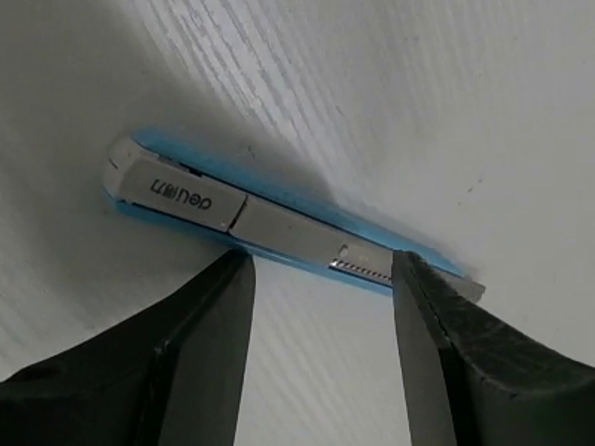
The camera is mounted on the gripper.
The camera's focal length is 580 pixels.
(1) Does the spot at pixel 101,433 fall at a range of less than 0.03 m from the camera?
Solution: no
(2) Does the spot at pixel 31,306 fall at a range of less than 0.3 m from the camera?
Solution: yes
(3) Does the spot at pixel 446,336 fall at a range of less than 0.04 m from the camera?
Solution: no
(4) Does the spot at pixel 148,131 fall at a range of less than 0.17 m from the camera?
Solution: yes
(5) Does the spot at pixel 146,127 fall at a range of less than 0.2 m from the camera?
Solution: yes
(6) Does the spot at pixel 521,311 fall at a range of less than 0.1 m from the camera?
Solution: no
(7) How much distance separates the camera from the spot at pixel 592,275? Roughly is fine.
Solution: 0.25 m
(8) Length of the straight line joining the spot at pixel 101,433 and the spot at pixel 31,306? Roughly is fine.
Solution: 0.08 m
